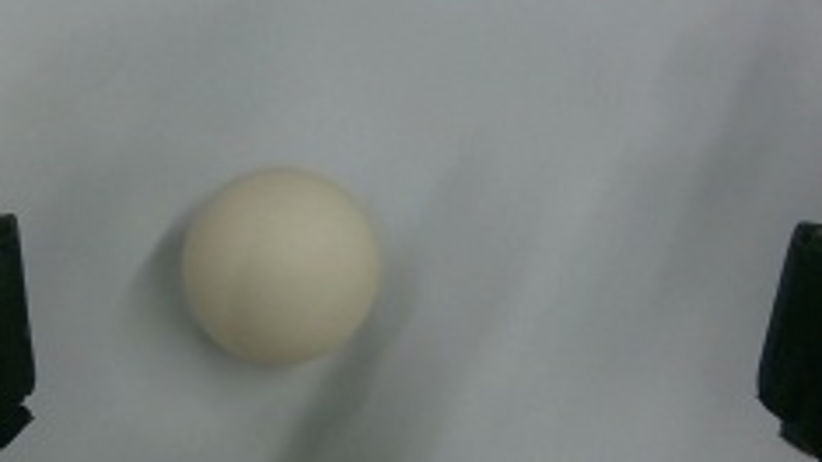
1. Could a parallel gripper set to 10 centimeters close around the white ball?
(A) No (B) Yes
B
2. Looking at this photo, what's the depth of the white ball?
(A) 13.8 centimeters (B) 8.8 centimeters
A
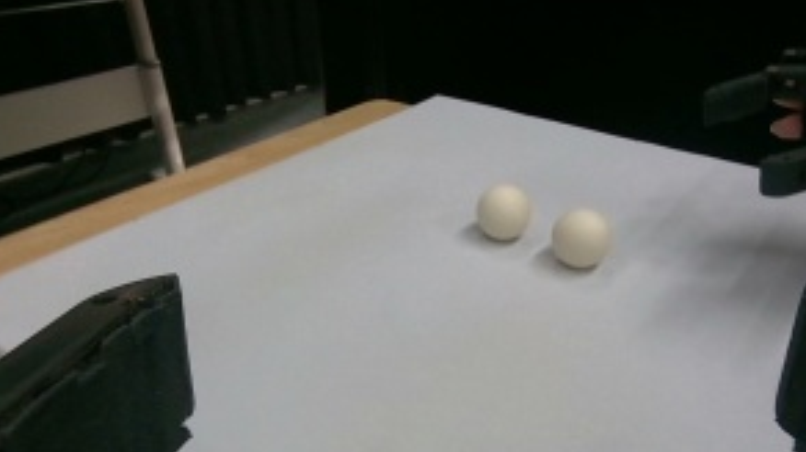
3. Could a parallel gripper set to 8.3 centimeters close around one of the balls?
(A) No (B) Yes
B
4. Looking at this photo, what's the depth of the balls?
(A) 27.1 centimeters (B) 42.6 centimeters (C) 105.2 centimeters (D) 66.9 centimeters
B
